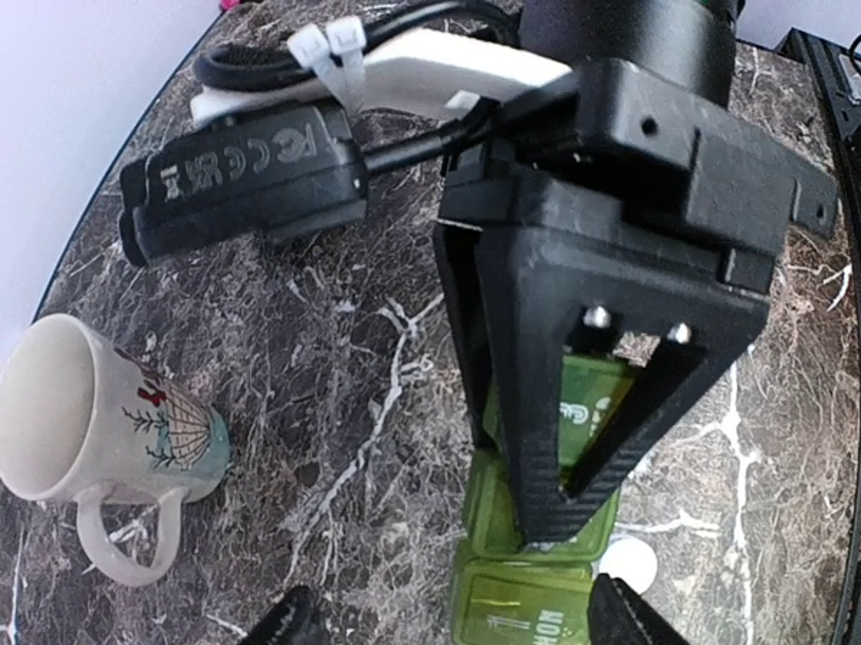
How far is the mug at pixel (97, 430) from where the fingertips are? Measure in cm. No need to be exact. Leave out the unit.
18
